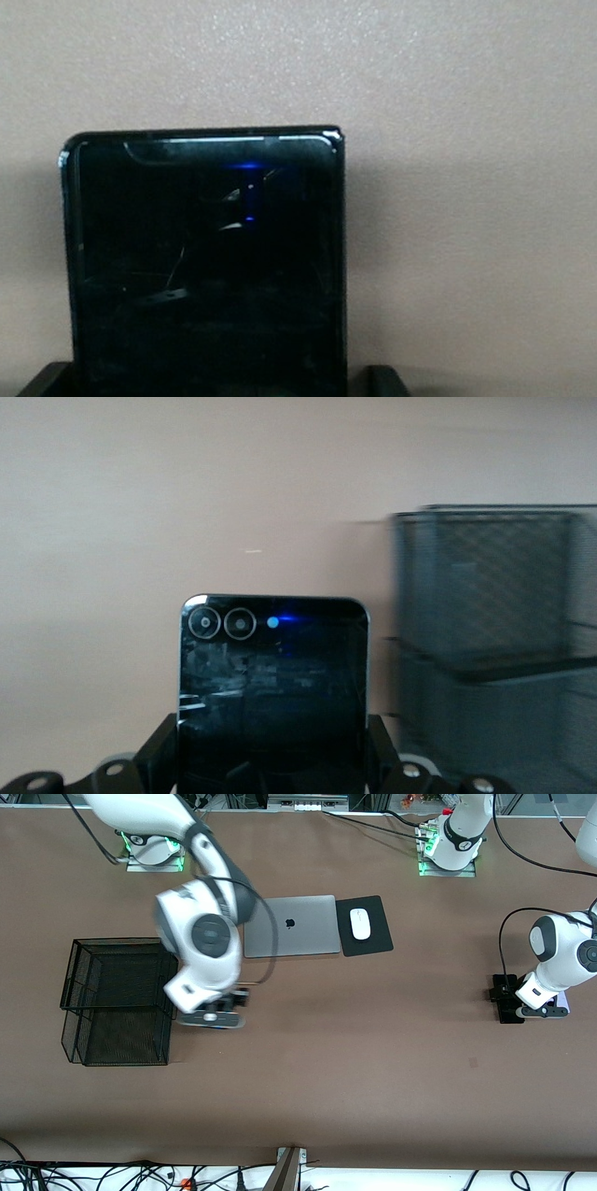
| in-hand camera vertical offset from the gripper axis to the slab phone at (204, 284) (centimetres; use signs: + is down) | -4.2 |
